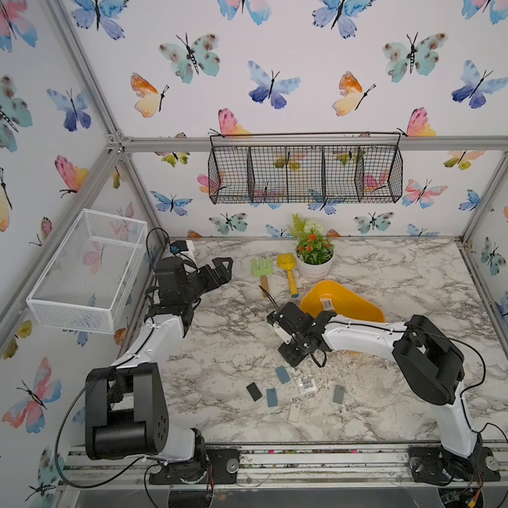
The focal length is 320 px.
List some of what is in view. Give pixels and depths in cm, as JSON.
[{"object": "dark grey eraser", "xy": [253, 391], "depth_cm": 86.8}, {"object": "white pot artificial plant", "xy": [314, 252], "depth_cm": 98.6}, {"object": "aluminium base rail", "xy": [365, 465], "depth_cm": 76.7}, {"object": "green garden fork wooden handle", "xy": [260, 269], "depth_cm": 113.7}, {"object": "yellow toy shovel", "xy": [287, 261], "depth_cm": 113.6}]
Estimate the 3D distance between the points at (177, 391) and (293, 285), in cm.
47.0
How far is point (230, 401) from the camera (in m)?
0.855
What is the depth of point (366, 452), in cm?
78.2
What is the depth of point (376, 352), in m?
0.587
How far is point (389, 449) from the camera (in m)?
0.785
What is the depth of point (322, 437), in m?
0.799
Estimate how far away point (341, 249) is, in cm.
121.1
